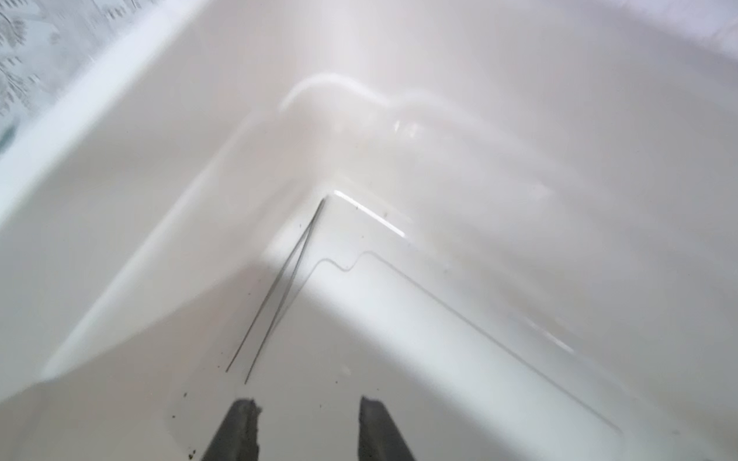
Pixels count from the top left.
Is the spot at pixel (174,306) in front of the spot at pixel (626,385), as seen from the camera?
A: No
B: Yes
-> B
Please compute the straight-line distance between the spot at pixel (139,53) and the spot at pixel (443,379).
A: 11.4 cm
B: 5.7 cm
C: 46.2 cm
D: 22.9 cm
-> D
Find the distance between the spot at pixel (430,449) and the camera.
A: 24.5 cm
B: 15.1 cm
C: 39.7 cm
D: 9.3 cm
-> A
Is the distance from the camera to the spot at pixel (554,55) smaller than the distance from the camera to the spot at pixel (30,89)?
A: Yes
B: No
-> A
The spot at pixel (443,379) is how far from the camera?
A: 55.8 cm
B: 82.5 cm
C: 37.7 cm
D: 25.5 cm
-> D
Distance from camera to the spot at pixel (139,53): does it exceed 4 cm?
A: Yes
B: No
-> A
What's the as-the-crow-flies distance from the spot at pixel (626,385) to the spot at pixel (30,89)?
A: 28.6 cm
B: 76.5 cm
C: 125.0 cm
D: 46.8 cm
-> D
